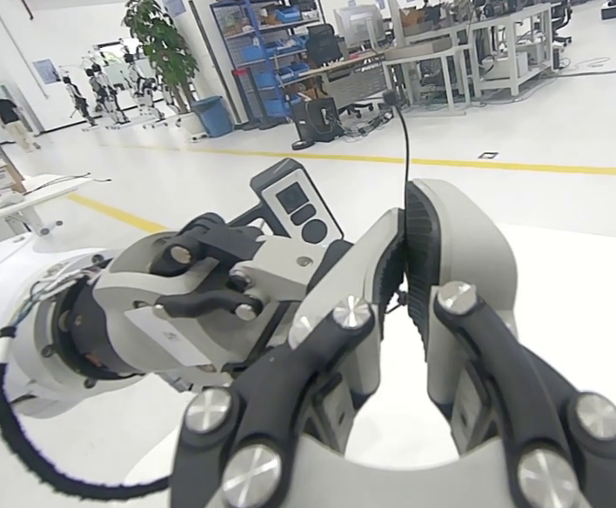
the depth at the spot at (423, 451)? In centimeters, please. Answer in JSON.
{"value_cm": 36.6}
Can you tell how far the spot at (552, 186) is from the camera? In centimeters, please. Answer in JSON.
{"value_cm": 187.9}
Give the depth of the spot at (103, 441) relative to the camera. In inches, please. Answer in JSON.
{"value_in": 63.0}
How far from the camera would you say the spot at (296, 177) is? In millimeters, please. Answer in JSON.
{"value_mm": 255}
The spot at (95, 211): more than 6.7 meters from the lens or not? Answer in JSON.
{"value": false}
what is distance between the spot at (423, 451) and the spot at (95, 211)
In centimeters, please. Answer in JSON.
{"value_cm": 417.8}
